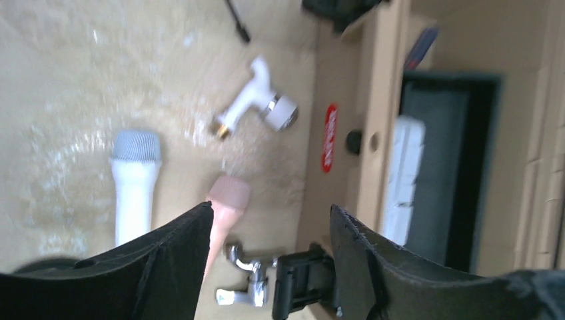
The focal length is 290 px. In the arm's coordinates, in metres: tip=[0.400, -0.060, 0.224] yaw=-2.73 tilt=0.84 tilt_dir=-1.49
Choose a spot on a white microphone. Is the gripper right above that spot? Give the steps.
White microphone: pixel (136, 156)
Spot straight below the gripper: (217, 170)
Offset right in the image ≈ -0.088 m
Offset up in the image ≈ 0.019 m
Image right, in the arm's axes = (cos(yaw), sin(yaw)) = (cos(-2.73), sin(-2.73)) = (-0.916, -0.400)
Image up, in the arm's axes = (-sin(yaw), cos(yaw)) = (0.400, -0.916)
Move = offset right × image right + offset up × image up = -0.088 × (-0.916, -0.400) + 0.019 × (0.400, -0.916) = (0.088, 0.018) m
Goal = tip + move = (0.400, -0.060) + (0.088, 0.018) = (0.488, -0.042) m
Distance to move = √(0.088² + 0.018²) = 0.090 m
Lined up (within 0.02 m)? 0.090 ≥ 0.02, so no
